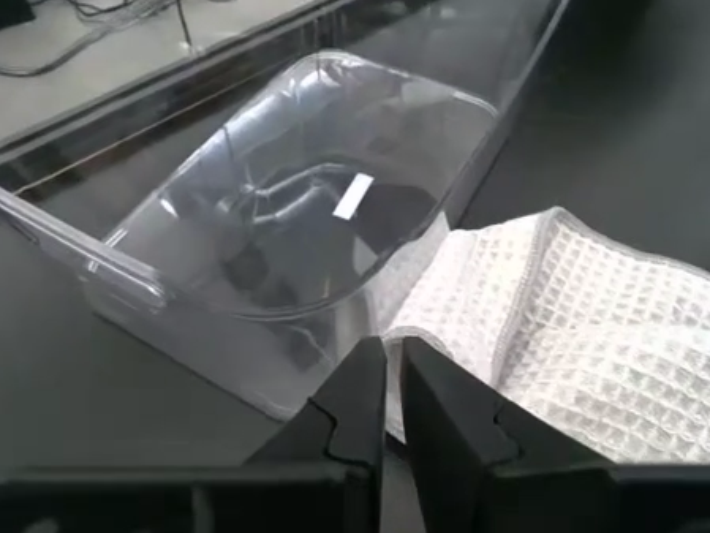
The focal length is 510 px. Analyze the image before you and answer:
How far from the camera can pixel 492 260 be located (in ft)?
0.754

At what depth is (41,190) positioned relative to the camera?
28.7cm

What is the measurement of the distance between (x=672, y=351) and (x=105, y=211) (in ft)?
0.914

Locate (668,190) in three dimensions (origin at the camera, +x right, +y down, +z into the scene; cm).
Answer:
(17.7, -4.3, 29.2)

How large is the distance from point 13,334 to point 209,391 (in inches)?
3.96

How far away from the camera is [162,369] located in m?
0.224

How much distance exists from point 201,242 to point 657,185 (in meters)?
0.255

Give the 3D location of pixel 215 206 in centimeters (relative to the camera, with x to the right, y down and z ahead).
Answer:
(-7.6, -3.3, 27.9)

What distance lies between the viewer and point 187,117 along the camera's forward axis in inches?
12.73

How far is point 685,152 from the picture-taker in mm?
311

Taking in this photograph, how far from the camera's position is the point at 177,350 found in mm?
227

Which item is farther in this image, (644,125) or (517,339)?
(644,125)

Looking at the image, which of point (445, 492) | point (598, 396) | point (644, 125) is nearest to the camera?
point (445, 492)

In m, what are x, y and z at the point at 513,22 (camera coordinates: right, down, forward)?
(0.121, -0.187, 0.396)

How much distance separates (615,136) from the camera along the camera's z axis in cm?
31.8

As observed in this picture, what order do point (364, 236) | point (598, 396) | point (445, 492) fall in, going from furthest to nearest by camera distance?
point (364, 236)
point (598, 396)
point (445, 492)

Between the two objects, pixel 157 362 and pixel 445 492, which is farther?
pixel 157 362

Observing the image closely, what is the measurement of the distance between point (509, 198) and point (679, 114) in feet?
0.478

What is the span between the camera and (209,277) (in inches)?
9.88

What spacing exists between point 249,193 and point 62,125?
0.393 ft

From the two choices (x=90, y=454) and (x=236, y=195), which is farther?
(x=236, y=195)

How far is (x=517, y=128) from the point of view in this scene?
0.320 metres

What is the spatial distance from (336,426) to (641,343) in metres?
0.181
